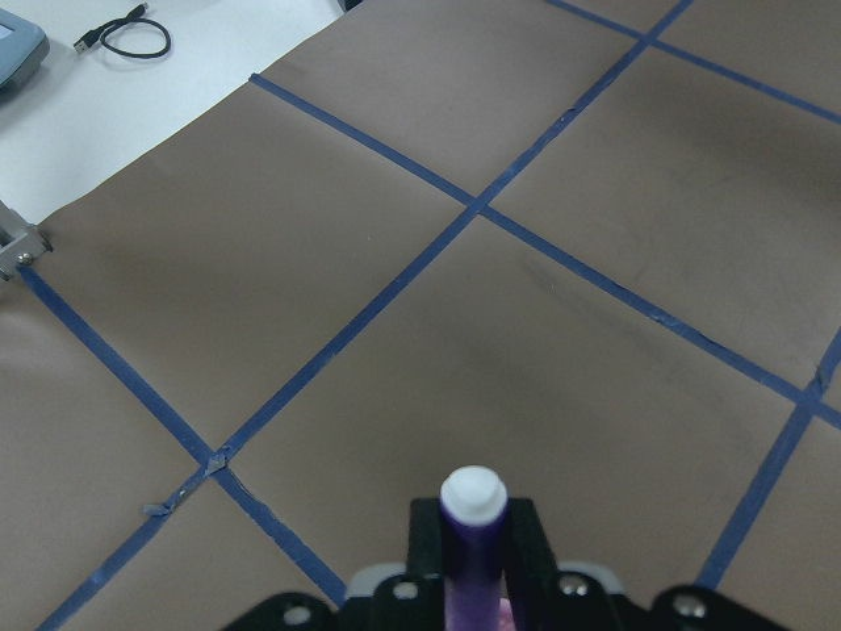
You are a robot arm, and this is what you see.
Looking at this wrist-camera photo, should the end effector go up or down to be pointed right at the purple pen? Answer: up
